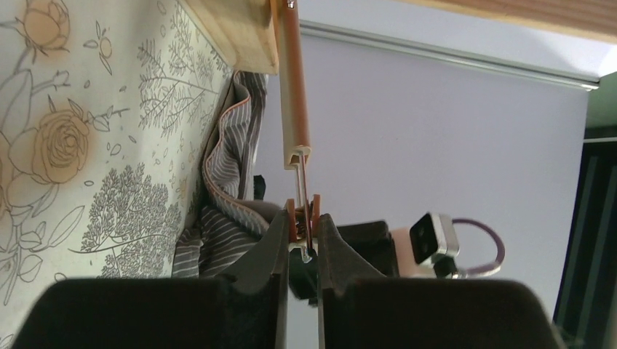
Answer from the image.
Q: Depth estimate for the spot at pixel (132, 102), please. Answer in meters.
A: The camera is 0.15 m from the spot at pixel (132, 102).
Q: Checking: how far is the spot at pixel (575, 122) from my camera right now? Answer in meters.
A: 0.92 m from the camera.
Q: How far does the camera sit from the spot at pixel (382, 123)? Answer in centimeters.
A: Around 89 cm.
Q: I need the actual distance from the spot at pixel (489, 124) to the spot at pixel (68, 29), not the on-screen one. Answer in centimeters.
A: The distance is about 101 cm.
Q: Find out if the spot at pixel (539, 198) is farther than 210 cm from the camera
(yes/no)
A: no
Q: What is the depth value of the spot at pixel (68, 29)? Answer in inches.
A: Roughly 4 in from the viewpoint.
